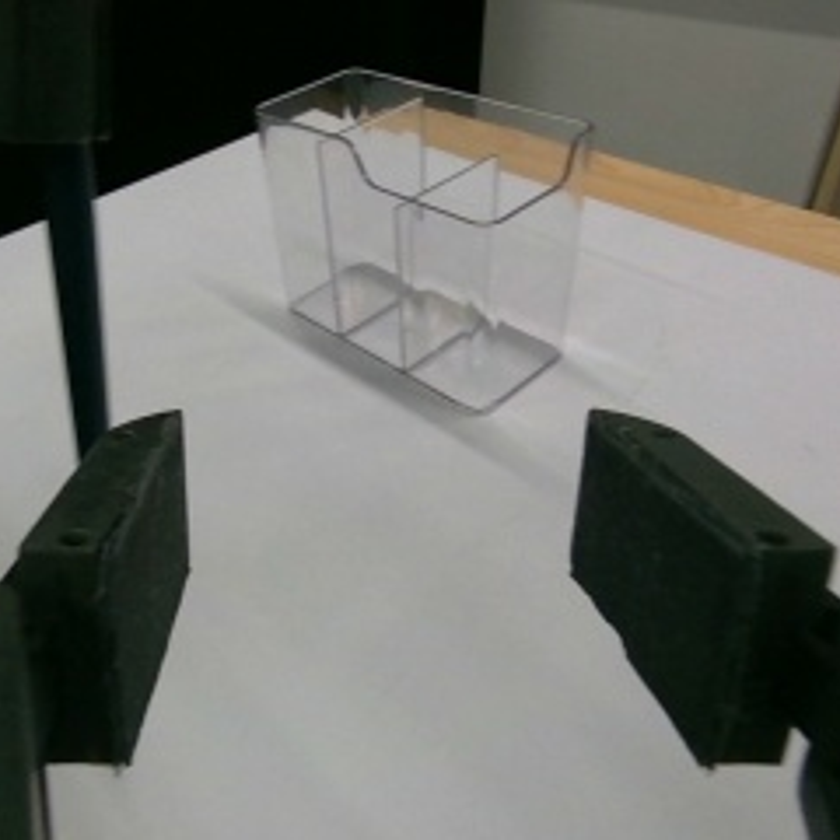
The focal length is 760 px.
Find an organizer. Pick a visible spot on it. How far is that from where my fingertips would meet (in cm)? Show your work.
Where the fingertips would meet: at (377, 463), depth ≈ 11.2 cm
Organizer: at (425, 176), depth ≈ 33.7 cm
Ahead = object depth - fingertip depth = 33.7 - 11.2 = 22.5 cm
Right of the fingertips ≈ 3.9 cm
Down from the fingertips ≈ -11.4 cm
Total distance = sqrt(ahead^2 + right^2 + down^2) = sqrt(22.5^2 + 3.9^2 + (-11.4)^2) = 25.5 cm
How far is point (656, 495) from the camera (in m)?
0.084
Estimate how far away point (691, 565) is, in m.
0.078
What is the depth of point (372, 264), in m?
0.309
